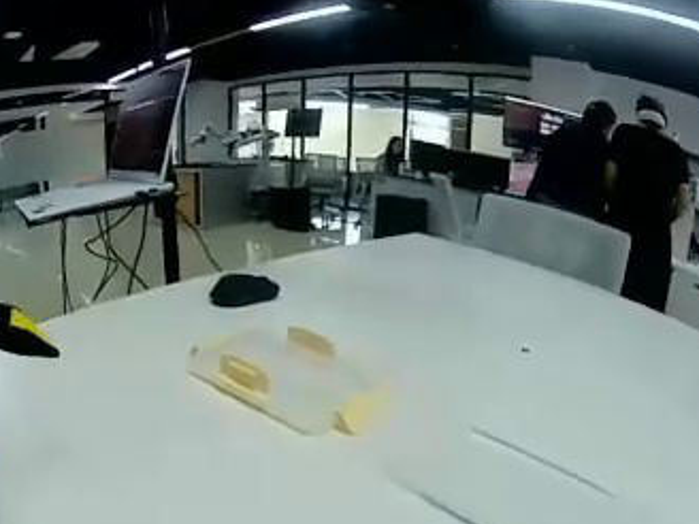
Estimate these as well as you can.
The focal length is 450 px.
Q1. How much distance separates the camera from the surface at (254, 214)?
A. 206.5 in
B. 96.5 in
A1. A

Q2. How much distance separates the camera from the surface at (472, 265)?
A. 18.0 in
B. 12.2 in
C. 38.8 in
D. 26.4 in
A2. C

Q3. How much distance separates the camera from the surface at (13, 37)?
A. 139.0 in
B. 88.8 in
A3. A

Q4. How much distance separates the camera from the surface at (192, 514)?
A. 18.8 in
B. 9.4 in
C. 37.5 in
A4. B

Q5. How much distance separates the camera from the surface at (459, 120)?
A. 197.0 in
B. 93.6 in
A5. A

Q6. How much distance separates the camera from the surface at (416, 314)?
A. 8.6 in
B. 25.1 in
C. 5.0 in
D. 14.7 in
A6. B

